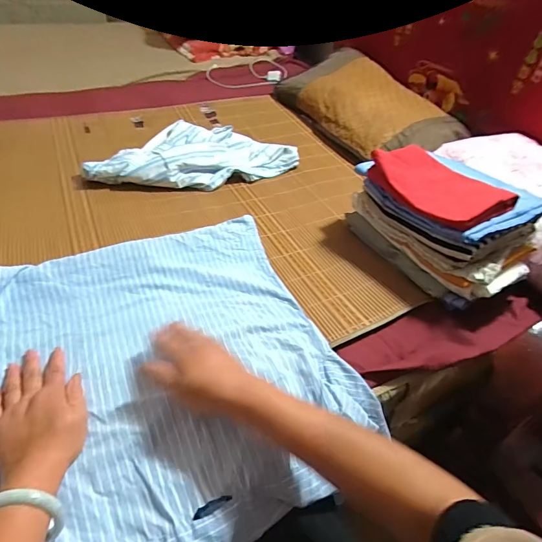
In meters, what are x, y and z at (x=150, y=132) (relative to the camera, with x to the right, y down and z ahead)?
(-0.342, -0.392, 1.042)

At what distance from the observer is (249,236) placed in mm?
702

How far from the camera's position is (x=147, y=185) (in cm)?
83.7

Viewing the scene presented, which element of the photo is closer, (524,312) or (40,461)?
(40,461)

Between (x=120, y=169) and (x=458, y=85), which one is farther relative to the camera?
(x=458, y=85)

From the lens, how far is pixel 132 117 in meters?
1.05

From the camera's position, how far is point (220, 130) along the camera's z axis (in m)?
0.98

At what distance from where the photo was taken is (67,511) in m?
0.38

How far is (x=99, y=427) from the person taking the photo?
0.44 meters

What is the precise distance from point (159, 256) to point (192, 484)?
0.37 m

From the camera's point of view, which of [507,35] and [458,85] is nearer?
[507,35]

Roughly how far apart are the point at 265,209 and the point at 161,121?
49.6 centimetres

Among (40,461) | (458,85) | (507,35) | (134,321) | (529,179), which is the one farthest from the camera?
(458,85)

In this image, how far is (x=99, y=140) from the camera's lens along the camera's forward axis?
96.9 cm

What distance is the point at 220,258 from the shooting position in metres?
0.67

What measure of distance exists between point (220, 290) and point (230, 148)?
46.0 centimetres

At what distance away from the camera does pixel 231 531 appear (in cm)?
37.8

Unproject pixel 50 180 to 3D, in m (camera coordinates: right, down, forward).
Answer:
(-0.484, -0.198, 0.807)

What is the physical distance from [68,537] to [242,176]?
740 millimetres

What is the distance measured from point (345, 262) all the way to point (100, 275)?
0.43 meters

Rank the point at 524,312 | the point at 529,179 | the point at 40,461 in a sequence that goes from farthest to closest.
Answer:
the point at 529,179
the point at 524,312
the point at 40,461

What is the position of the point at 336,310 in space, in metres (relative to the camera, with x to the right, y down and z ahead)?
(0.109, 0.066, 0.610)

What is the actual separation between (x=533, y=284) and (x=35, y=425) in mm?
793
